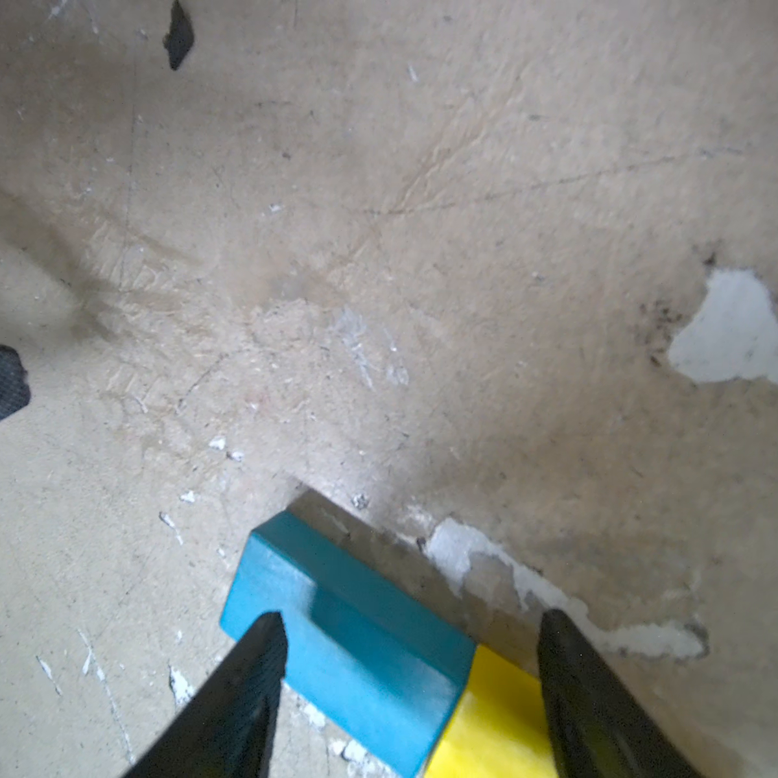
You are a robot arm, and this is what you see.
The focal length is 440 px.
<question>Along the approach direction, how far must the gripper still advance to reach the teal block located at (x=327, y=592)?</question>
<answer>The forward distance from the fingertips along the tool axis to the teal block located at (x=327, y=592) is 9 mm.</answer>
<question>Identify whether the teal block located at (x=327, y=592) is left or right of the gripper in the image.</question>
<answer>Relative to my fingers, the teal block located at (x=327, y=592) is on my left.</answer>
